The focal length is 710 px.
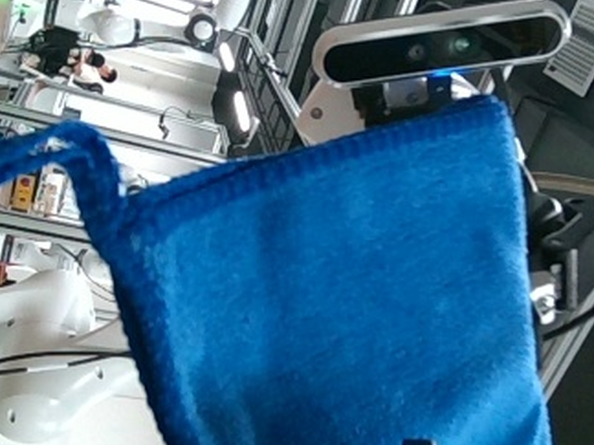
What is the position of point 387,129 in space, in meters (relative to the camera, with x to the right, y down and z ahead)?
(0.022, -0.022, 0.170)

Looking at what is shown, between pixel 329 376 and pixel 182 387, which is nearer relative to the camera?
pixel 182 387

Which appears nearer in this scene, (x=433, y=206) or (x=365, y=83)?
(x=433, y=206)

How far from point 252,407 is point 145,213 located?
49 mm

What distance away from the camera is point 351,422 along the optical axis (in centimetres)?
16.4

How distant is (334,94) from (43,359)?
64.2cm

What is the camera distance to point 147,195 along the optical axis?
135 mm

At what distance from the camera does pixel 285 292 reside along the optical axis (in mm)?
154

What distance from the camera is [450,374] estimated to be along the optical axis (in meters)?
0.179

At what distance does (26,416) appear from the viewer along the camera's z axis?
85.0 centimetres

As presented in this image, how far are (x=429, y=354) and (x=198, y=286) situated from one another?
6.6 cm

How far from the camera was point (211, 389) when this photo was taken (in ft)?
0.474

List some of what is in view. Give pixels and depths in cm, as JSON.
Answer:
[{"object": "towel", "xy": [327, 339], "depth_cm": 16.1}]

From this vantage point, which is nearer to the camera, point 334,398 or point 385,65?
point 334,398

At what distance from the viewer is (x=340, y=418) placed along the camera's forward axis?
162mm

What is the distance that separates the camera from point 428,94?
363 mm

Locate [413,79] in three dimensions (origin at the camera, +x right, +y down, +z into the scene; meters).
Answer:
(0.060, -0.073, 0.359)
